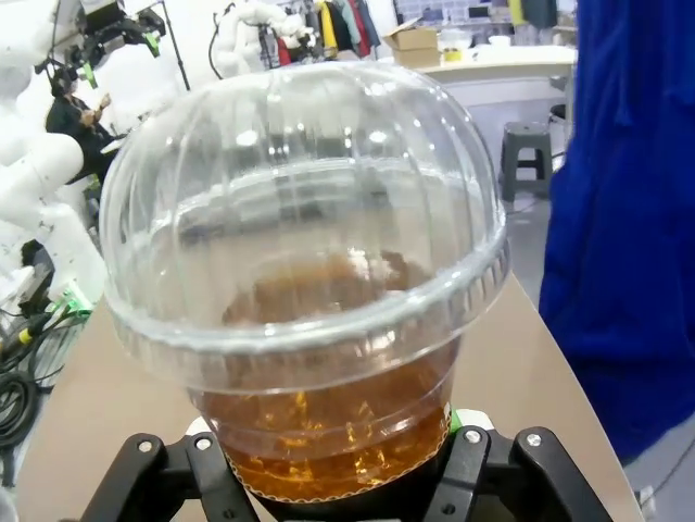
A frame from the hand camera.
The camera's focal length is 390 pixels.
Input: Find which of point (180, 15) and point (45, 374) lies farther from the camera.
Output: Point (180, 15).
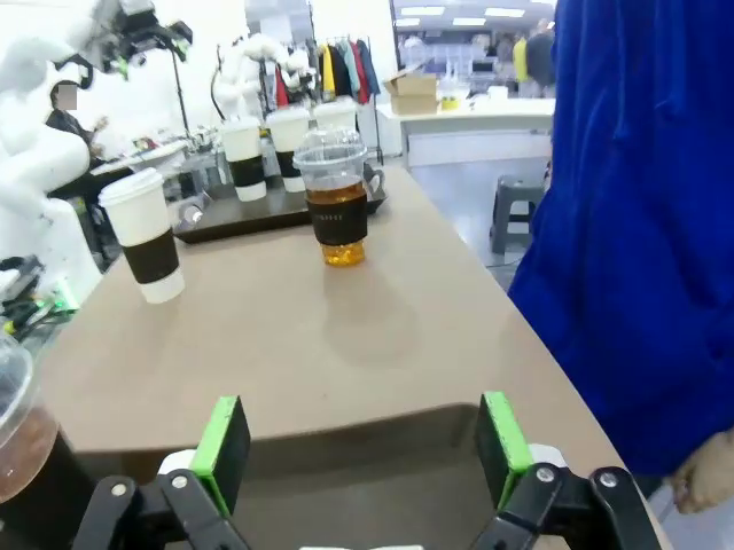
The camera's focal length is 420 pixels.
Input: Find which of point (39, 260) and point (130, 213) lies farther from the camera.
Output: Point (39, 260).
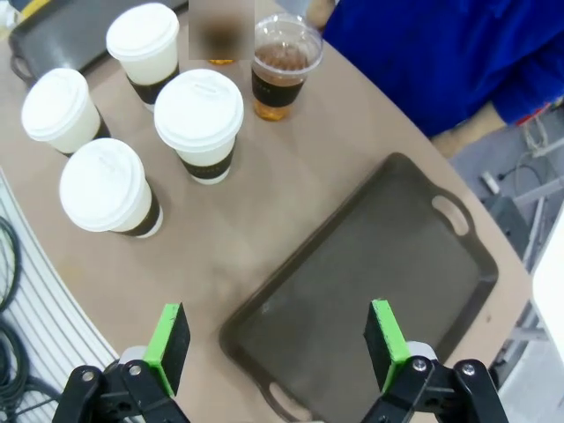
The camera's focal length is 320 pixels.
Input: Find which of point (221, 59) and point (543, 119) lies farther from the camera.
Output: Point (543, 119).
